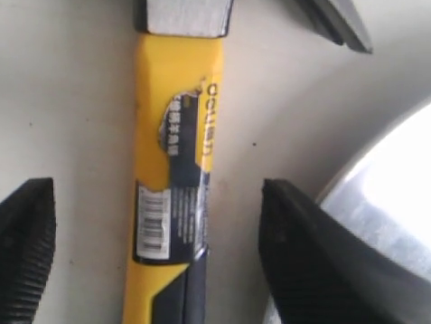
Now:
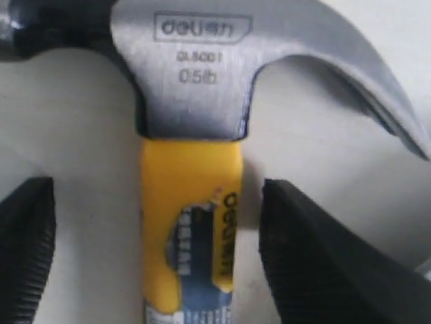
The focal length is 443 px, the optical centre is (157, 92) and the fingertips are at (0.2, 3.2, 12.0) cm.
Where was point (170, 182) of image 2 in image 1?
[164, 72]
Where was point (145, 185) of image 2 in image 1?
[141, 75]
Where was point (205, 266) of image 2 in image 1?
[190, 147]
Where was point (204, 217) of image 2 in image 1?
[191, 103]
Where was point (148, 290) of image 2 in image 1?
[141, 171]
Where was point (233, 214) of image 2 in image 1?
[213, 103]
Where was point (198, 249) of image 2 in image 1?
[185, 132]
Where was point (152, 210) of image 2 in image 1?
[147, 97]
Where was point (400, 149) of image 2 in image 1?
[344, 59]
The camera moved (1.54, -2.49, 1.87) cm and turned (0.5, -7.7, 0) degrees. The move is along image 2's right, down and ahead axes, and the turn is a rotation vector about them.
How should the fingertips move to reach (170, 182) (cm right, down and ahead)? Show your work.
Same point in image 1: (164, 72)
Lens distortion: small
With the camera's turn undone = (164, 72) rotated by (-0.5, 7.7, 0) degrees = (224, 76)
Shift in y = 76 − 182 = -106 px
Pixels from centre = 76 − 92 = -16 px
Depth = (focal length × move down − pixels from centre × move ahead) ÷ shift = (443 × (-2.49) − (-16) × 1.87) ÷ (-106) = (-1103.07 − (-29.92)) ÷ (-106) = -1073.15 ÷ (-106) = 10.1 cm
Right of the camera = (x − centre x) × depth ÷ focal length = (170 − 157) × 10.1 ÷ 443 = 0.3 cm
Down from the camera = (y − centre y) × depth ÷ focal length = (182 − 92) × 10.1 ÷ 443 = 2.1 cm
Offset = (right, down, depth) − fingertips = (0.3, 2.1, 10.1) − (0.2, 3.2, 12.0) = (0.1, -1.1, -1.9) cm
Between the fingers? maybe
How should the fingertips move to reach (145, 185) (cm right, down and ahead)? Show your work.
Same point in image 1: (141, 75)
Lens distortion: small
With the camera's turn undone = (141, 75) rotated by (-0.5, 7.7, 0) degrees = (201, 79)
Shift in y = 79 − 185 = -106 px
Pixels from centre = 79 − 92 = -13 px
Depth = (focal length × move down − pixels from centre × move ahead) ÷ shift = (443 × (-2.49) − (-13) × 1.87) ÷ (-106) = (-1103.07 − (-24.31)) ÷ (-106) = -1078.76 ÷ (-106) = 10.2 cm
Right of the camera = (x − centre x) × depth ÷ focal length = (145 − 157) × 10.2 ÷ 443 = -0.3 cm
Down from the camera = (y − centre y) × depth ÷ focal length = (185 − 92) × 10.2 ÷ 443 = 2.1 cm
Offset = (right, down, depth) − fingertips = (-0.3, 2.1, 10.2) − (0.2, 3.2, 12.0) = (-0.5, -1.1, -1.8) cm
Between the fingers? maybe
